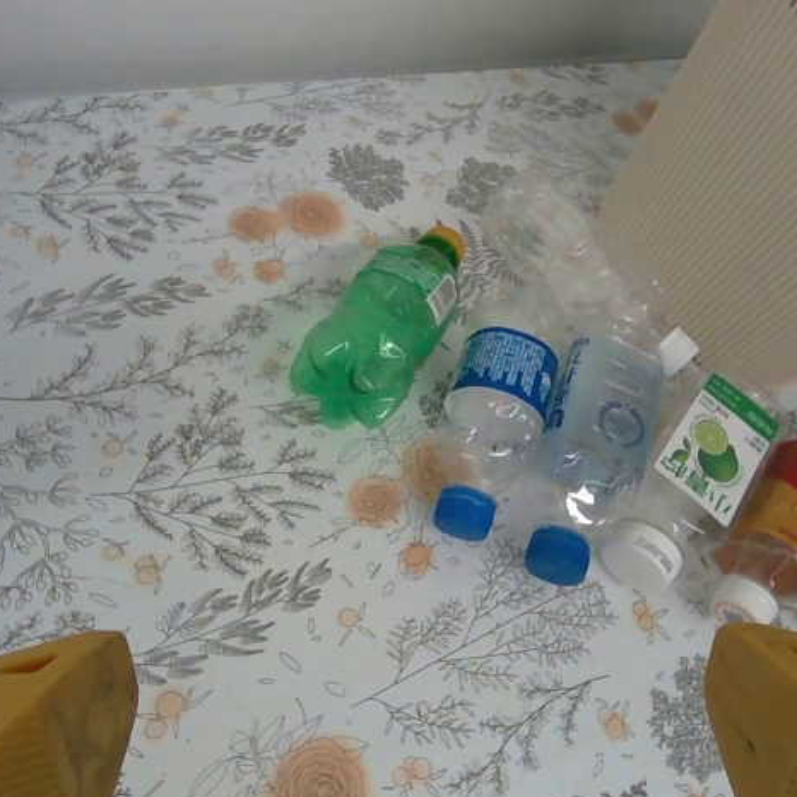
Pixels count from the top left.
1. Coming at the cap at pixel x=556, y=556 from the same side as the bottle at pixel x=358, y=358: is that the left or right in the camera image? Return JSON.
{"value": "left"}
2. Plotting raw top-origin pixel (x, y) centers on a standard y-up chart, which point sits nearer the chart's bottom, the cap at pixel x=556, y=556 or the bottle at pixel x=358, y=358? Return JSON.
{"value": "the bottle"}
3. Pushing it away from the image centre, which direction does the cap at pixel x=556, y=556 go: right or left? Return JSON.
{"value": "right"}
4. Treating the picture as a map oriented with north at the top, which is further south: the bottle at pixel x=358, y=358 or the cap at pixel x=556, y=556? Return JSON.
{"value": "the cap"}
